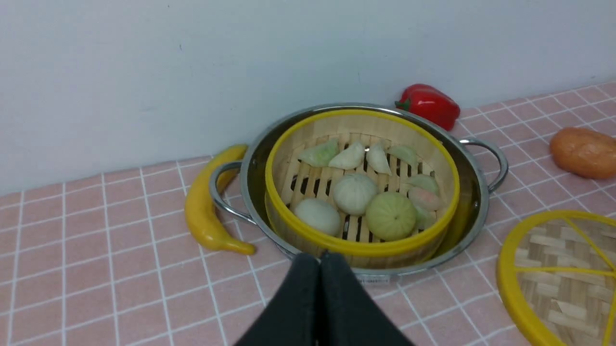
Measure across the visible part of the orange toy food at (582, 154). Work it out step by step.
Actual size ~ 6.7 cm
Edges: (581, 177), (584, 128)
Apparent size = sqrt((584 - 581)**2 + (177 - 128)**2) = 49 px
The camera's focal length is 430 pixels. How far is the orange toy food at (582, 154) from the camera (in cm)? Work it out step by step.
Depth = focal length * actual size / apparent size = 430 * 6.7 / 49 = 58.8 cm
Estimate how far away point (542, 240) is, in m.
0.502
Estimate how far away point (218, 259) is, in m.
0.484
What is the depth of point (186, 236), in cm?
50.6
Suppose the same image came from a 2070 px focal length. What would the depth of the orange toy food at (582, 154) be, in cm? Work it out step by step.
Depth = focal length * actual size / apparent size = 2070 * 6.7 / 49 = 283.0 cm
